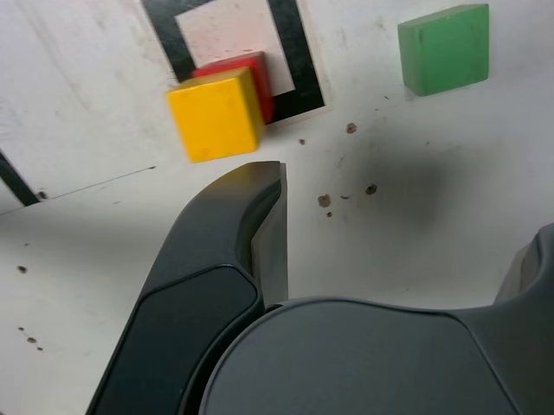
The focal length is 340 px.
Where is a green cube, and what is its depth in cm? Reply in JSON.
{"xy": [443, 47], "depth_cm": 19.2}
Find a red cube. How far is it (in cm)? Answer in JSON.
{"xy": [264, 86], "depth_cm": 21.9}
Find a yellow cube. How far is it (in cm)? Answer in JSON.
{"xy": [215, 115], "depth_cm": 18.0}
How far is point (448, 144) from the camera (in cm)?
25.9
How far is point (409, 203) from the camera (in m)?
0.287
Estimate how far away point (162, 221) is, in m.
0.315
